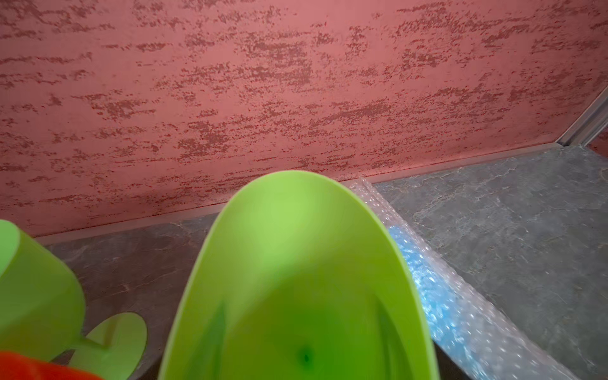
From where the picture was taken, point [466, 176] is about 40 centimetres away.
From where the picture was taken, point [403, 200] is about 36 centimetres away.
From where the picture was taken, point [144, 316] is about 25 centimetres away.
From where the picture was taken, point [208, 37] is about 22 centimetres away.
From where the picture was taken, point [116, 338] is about 24 centimetres away.
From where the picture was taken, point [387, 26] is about 25 centimetres away.
